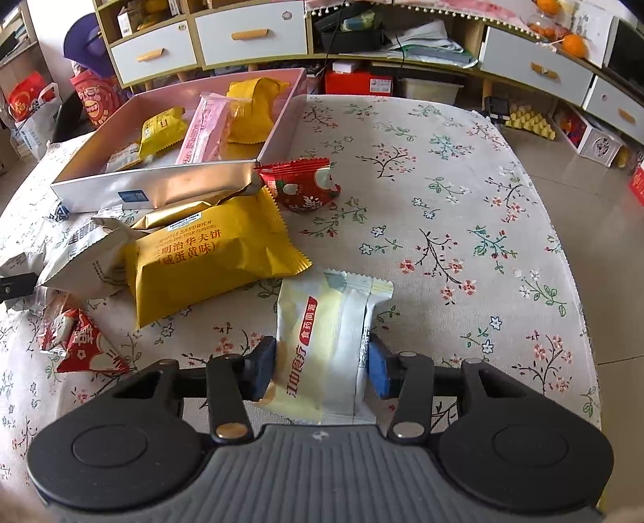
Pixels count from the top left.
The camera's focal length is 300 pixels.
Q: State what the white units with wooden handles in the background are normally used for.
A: Storing things
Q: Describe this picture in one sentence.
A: A black gripper is held over a table with a floral cloth, on which wrapped snacks lie beside and inside a shallow box, with white drawers in the background.
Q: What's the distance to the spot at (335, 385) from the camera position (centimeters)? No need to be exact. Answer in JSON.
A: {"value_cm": 12}
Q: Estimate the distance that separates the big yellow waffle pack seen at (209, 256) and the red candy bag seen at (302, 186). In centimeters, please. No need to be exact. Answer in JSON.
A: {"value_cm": 7}
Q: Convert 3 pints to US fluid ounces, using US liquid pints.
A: 48 US fluid ounces
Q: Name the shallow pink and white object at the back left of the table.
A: An open box
